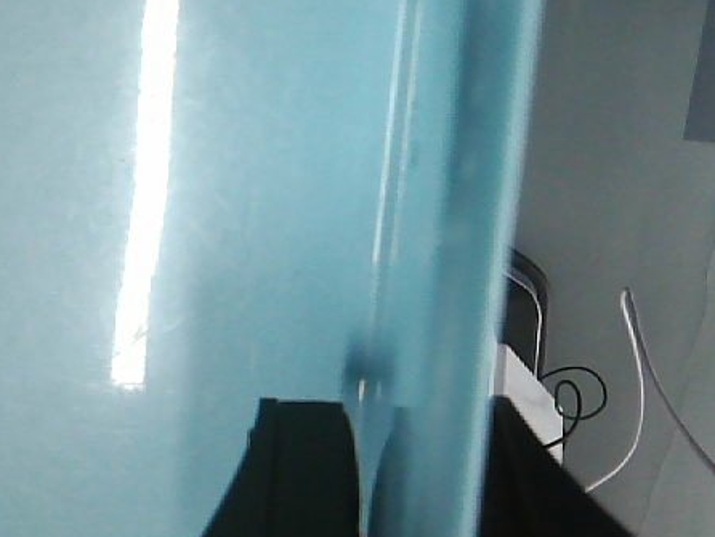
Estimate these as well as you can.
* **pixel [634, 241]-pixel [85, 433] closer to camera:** pixel [85, 433]
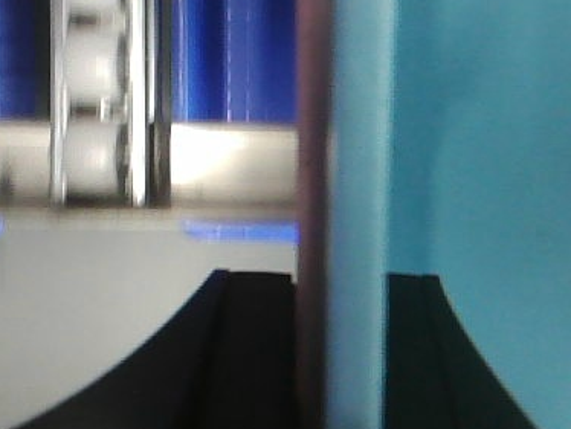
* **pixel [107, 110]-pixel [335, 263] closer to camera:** pixel [335, 263]
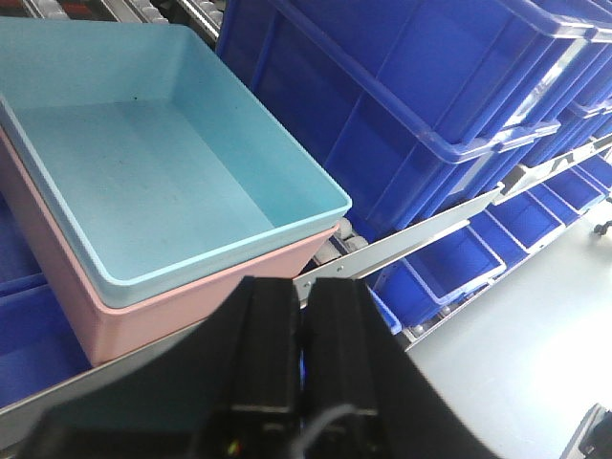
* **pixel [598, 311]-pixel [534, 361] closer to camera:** pixel [534, 361]
